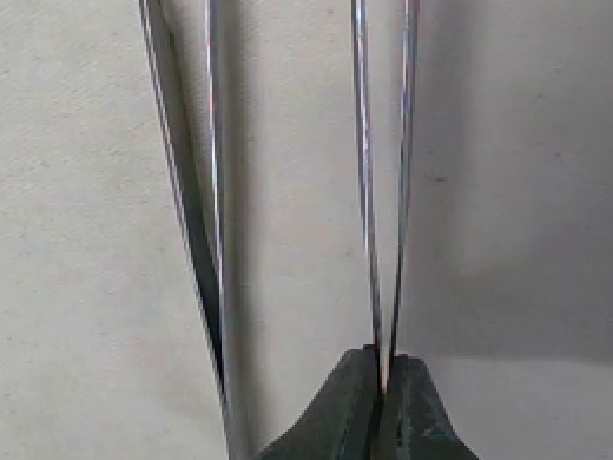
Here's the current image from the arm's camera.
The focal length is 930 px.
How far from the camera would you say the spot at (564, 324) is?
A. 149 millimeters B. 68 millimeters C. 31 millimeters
A
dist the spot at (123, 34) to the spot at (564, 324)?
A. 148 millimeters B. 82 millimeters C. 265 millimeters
B
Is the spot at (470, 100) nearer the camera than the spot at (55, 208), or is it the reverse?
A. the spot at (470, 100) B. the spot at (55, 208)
A
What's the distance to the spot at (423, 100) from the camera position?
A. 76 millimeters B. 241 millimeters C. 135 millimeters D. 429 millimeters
C
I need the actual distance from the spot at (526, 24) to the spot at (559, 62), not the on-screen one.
7 millimeters
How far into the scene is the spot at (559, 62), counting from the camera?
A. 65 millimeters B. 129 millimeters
B
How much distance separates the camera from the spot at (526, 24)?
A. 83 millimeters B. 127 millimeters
B
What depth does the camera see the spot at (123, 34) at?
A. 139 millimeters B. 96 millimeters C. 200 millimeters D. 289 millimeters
A
